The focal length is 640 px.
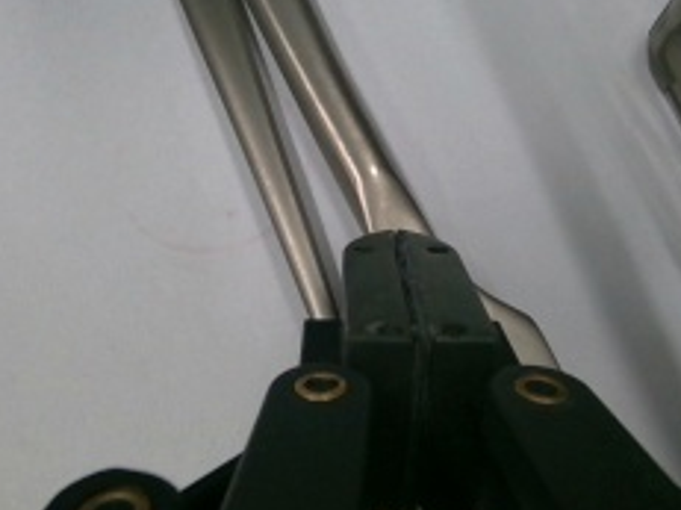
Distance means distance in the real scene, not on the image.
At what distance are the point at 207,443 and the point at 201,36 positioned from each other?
82 mm

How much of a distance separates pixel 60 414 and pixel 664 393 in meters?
0.102

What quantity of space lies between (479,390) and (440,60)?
0.080m

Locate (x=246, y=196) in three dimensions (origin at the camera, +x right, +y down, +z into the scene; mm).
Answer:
(-18, -11, 122)

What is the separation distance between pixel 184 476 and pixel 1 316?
45 millimetres

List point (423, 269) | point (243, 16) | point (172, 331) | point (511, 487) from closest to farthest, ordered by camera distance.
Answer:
point (511, 487)
point (423, 269)
point (172, 331)
point (243, 16)

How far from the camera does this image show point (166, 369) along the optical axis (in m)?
0.111

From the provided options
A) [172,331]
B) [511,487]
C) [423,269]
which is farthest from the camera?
[172,331]

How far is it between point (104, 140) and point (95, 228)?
19mm

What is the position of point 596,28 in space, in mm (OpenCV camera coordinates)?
(54, -48, 134)

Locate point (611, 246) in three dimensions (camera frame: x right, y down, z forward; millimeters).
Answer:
(49, -2, 117)

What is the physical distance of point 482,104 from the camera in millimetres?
128

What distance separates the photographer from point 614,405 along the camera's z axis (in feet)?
0.354

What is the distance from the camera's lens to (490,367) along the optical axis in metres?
0.075

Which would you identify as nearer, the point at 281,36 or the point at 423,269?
the point at 423,269

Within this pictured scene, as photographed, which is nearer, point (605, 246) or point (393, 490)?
point (393, 490)

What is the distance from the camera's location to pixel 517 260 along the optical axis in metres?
0.117

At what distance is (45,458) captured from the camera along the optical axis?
0.106m

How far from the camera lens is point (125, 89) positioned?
0.428 ft

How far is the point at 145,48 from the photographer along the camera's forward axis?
13.4 centimetres

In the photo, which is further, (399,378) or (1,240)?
(1,240)

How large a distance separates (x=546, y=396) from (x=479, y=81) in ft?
0.263

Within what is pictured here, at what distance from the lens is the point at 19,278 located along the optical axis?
11.7 centimetres
